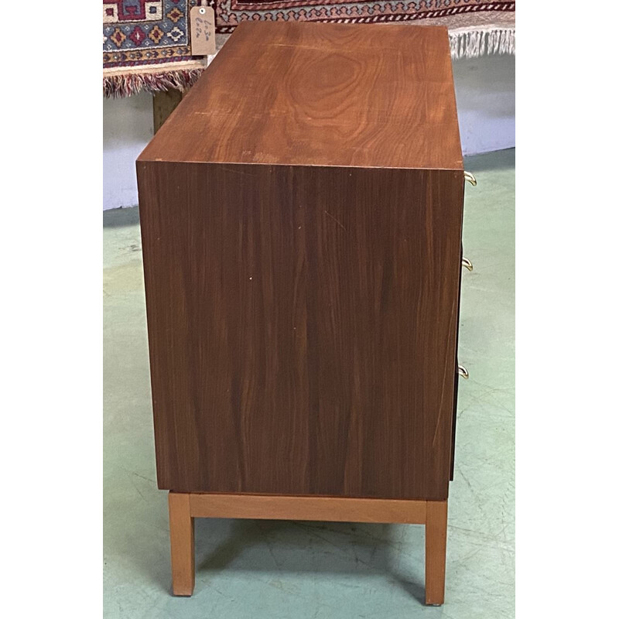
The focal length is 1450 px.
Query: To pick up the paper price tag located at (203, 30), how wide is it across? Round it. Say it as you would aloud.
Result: Five centimetres
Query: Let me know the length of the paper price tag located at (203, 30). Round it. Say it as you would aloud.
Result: Eleven centimetres
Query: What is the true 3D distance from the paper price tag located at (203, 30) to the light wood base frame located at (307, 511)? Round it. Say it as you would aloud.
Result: One hundred forty-six centimetres
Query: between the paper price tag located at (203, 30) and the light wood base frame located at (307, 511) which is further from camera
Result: The paper price tag
